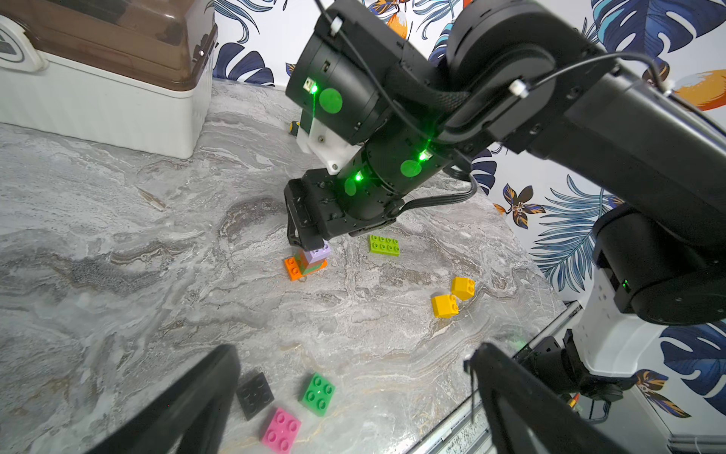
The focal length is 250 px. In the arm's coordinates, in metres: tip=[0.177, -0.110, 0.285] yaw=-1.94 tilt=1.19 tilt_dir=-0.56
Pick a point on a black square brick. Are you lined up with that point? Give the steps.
Black square brick: at (255, 395)
Where the gripper would land if it went straight down: (259, 408)
Gap right in the picture ≈ -0.007 m
Gap up in the picture ≈ 0.011 m
Picture right, in the arm's axes = (cos(yaw), sin(yaw)) = (cos(-1.94), sin(-1.94)) = (-0.361, -0.933)
Picture up, in the arm's axes = (-sin(yaw), cos(yaw)) = (0.933, -0.361)
Move = gap right × picture right + gap up × picture up = -0.007 × (-0.361, -0.933) + 0.011 × (0.933, -0.361) = (0.013, 0.003) m
Goal = tip + move = (0.177, -0.110) + (0.013, 0.003) = (0.190, -0.107) m
Distance to move = √(0.013² + 0.003²) = 0.013 m
Lined up (within 0.02 m)? 0.013 < 0.02, so yes
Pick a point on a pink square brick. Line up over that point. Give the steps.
Pink square brick: at (281, 431)
Where the gripper would land if it went straight down: (259, 408)
Gap right in the picture ≈ 0.028 m
Gap up in the picture ≈ -0.019 m
Picture right, in the arm's axes = (cos(yaw), sin(yaw)) = (cos(-1.94), sin(-1.94)) = (-0.361, -0.933)
Picture up, in the arm's axes = (-sin(yaw), cos(yaw)) = (0.933, -0.361)
Move = gap right × picture right + gap up × picture up = 0.028 × (-0.361, -0.933) + (-0.019) × (0.933, -0.361) = (-0.028, -0.019) m
Goal = tip + move = (0.177, -0.110) + (-0.028, -0.019) = (0.149, -0.129) m
Distance to move = √((-0.028)² + (-0.019)²) = 0.034 m
Already lined up (within 0.02 m)? 0.034 ≥ 0.02, so no
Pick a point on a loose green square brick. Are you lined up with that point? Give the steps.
Loose green square brick: at (318, 393)
Where the gripper would land if it went straight down: (259, 408)
Gap right in the picture ≈ 0.067 m
Gap up in the picture ≈ 0.015 m
Picture right, in the arm's axes = (cos(yaw), sin(yaw)) = (cos(-1.94), sin(-1.94)) = (-0.361, -0.933)
Picture up, in the arm's axes = (-sin(yaw), cos(yaw)) = (0.933, -0.361)
Move = gap right × picture right + gap up × picture up = 0.067 × (-0.361, -0.933) + 0.015 × (0.933, -0.361) = (-0.010, -0.068) m
Goal = tip + move = (0.177, -0.110) + (-0.010, -0.068) = (0.167, -0.178) m
Distance to move = √((-0.010)² + (-0.068)²) = 0.069 m
Lined up (within 0.02 m)? 0.069 ≥ 0.02, so no
